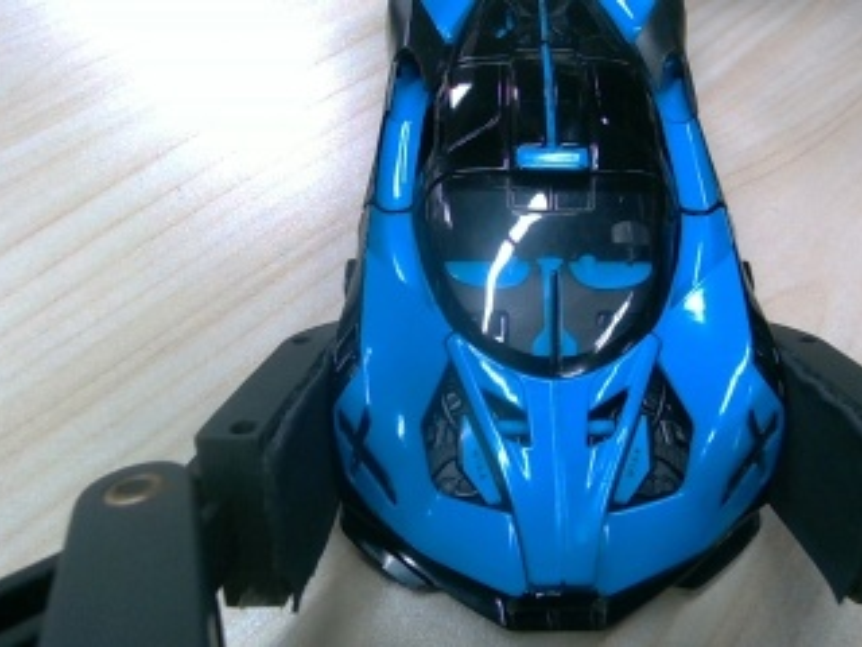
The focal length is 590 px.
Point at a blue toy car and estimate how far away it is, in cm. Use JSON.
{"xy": [558, 411], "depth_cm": 7.7}
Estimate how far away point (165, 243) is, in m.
0.129
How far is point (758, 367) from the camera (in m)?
0.079
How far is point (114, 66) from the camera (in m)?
0.160
